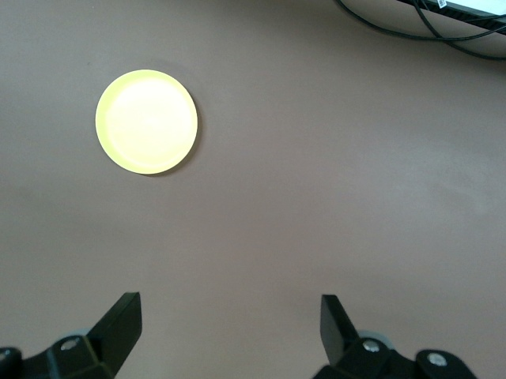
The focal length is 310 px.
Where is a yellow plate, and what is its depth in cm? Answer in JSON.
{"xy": [146, 112], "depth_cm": 55.9}
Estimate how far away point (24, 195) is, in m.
0.576
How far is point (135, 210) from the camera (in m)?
0.574
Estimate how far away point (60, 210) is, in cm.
57.7
